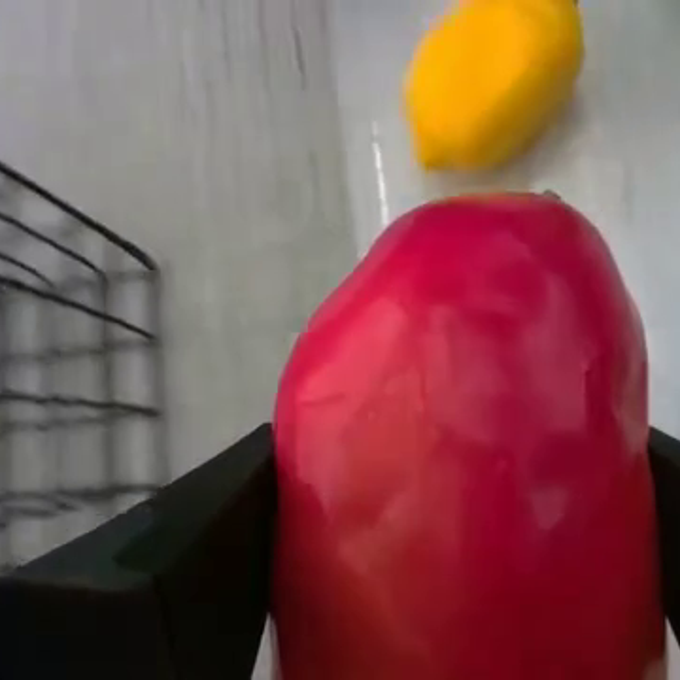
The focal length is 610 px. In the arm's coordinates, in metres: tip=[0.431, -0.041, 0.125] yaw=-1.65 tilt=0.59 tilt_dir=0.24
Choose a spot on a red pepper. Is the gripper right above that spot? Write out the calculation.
Red pepper: pixel (467, 454)
Spot straight below the gripper: (460, 452)
Offset right in the image ≈ 0.005 m
Offset up in the image ≈ -0.002 m
Image right, in the arm's axes = (cos(yaw), sin(yaw)) = (cos(-1.65), sin(-1.65)) = (-0.079, -0.997)
Image up, in the arm's axes = (-sin(yaw), cos(yaw)) = (0.997, -0.079)
Move = offset right * image right + offset up * image up = 0.005 * (-0.079, -0.997) + (-0.002) * (0.997, -0.079) = (-0.002, -0.005) m
New position = tip + move = (0.431, -0.041) + (-0.002, -0.005) = (0.429, -0.046) m
Distance to move = sqrt((-0.002)^2 + (-0.005)^2) = 0.005 m
Lined up (within 0.02 m)? 0.005 < 0.02, so yes
